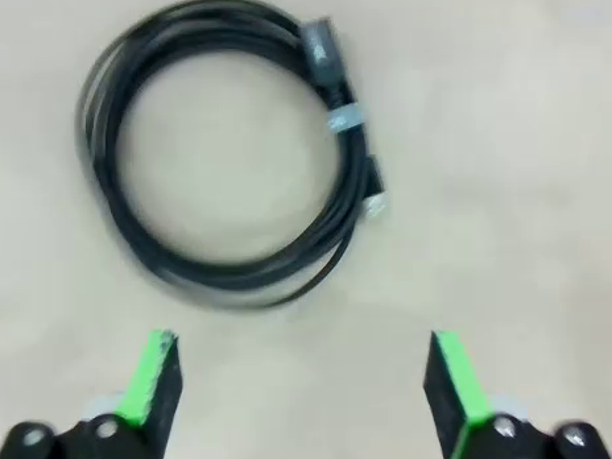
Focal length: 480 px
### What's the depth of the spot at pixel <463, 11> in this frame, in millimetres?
The depth of the spot at pixel <463, 11> is 245 millimetres.

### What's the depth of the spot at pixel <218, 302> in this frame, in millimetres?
The depth of the spot at pixel <218, 302> is 255 millimetres.

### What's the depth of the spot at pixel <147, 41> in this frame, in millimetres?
The depth of the spot at pixel <147, 41> is 232 millimetres.

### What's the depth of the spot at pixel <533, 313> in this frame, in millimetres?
The depth of the spot at pixel <533, 313> is 270 millimetres.

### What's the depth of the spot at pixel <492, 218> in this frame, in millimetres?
The depth of the spot at pixel <492, 218> is 261 millimetres.

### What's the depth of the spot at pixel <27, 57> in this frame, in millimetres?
The depth of the spot at pixel <27, 57> is 231 millimetres.

